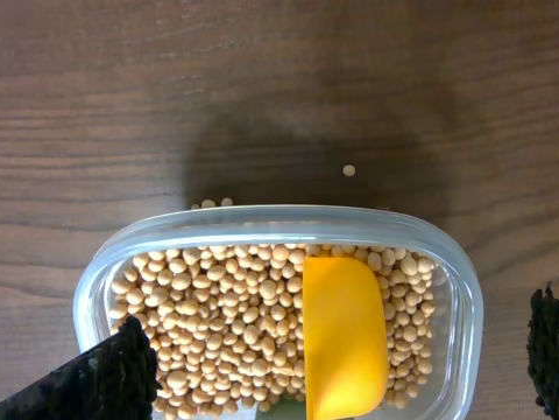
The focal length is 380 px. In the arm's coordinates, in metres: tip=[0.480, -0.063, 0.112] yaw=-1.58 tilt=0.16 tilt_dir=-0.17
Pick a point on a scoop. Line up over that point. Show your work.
Scoop: at (342, 301)
Going straight down, the gripper lands at: (323, 247)
Offset right in the picture ≈ 0.008 m
Offset up in the picture ≈ -0.015 m
Picture right, in the arm's axes = (cos(yaw), sin(yaw)) = (cos(-1.58), sin(-1.58)) = (-0.009, -1.000)
Picture up, in the arm's axes = (-sin(yaw), cos(yaw)) = (1.000, -0.009)
Move = offset right × picture right + offset up × picture up = 0.008 × (-0.009, -1.000) + (-0.015) × (1.000, -0.009) = (-0.015, -0.008) m
New position = tip + move = (0.480, -0.063) + (-0.015, -0.008) = (0.465, -0.071) m
Distance to move = √((-0.015)² + (-0.008)²) = 0.017 m
Lined up before moving (within 0.02 m)? 0.017 < 0.02, so yes
